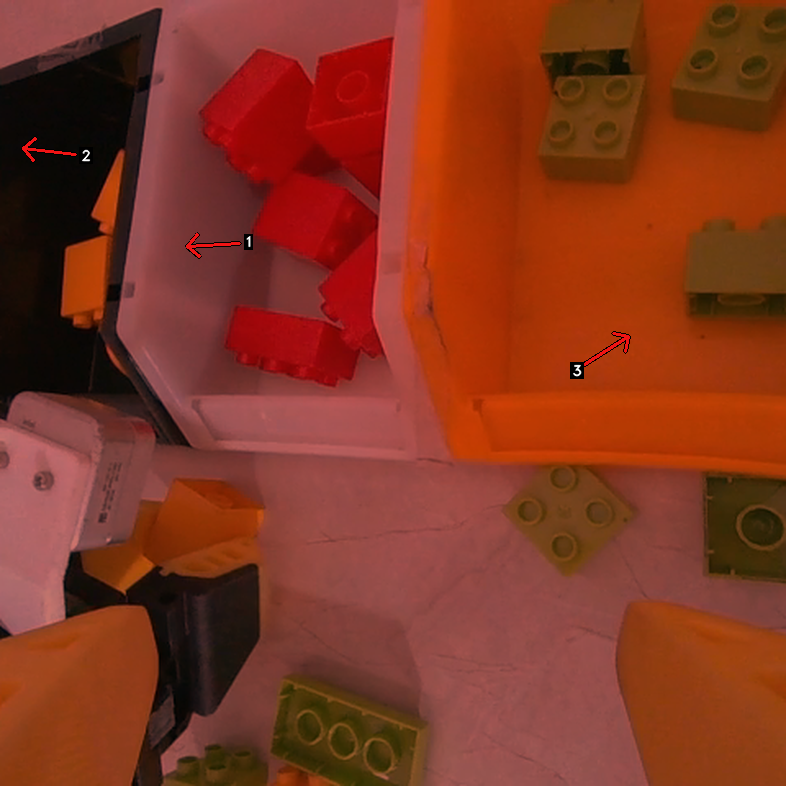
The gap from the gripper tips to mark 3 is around 17 cm.
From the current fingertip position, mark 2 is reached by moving 18 cm to the left, 4 cm up and 28 cm forward.
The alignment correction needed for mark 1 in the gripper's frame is 8 cm to the left and 1 cm up.
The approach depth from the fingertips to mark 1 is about 20 cm.
